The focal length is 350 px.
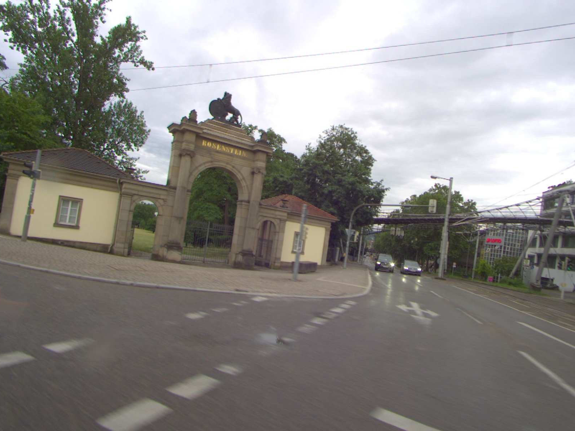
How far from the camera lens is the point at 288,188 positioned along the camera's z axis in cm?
3704

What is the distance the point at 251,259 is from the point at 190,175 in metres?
6.71

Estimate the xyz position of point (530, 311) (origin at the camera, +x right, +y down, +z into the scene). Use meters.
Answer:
(8.89, 3.39, 12.39)

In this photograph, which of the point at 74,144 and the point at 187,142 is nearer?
the point at 187,142

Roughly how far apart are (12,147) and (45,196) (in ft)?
31.9

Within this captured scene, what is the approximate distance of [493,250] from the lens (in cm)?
6761

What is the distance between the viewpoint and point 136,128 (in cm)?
3795

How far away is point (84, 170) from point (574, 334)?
24.7 meters

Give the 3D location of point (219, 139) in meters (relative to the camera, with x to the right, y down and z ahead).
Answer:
(-4.52, -4.84, 24.01)

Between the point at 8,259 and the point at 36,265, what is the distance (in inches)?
40.9

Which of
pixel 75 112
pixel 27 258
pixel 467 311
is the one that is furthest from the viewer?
pixel 75 112

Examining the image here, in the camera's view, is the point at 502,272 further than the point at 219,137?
Yes

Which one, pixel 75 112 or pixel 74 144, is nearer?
pixel 74 144

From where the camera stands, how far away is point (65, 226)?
2202cm

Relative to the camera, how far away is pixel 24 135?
2546 cm

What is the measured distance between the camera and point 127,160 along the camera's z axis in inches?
1529

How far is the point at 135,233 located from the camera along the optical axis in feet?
78.9

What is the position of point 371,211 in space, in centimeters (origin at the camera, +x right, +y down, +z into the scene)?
(798, -40, 3313)

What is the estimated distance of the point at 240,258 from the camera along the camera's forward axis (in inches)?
985

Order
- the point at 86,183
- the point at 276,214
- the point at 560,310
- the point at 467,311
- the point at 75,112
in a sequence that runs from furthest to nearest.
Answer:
the point at 75,112
the point at 276,214
the point at 86,183
the point at 560,310
the point at 467,311

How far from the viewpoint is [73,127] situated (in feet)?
112

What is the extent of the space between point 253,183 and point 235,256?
5098 mm

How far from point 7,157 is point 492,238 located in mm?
74010
